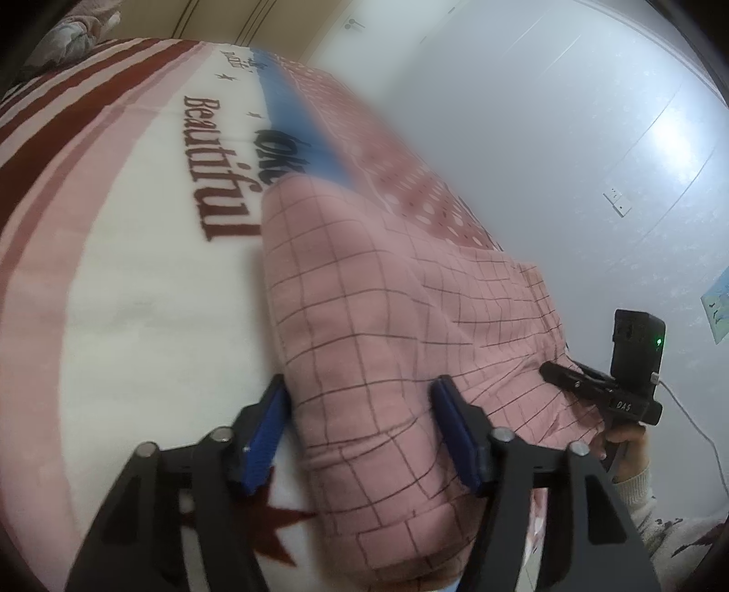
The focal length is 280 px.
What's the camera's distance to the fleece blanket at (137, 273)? 10.2 cm
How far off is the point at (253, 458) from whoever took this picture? 7.1 cm
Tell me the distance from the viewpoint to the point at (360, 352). 9.5 cm
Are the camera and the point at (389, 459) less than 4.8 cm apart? Nope
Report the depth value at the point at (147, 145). 15.1 cm
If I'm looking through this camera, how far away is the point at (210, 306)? 11.9 cm
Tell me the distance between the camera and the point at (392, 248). 12.0 cm
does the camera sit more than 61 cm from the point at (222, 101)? Nope
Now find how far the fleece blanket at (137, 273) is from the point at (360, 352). 11.3 cm
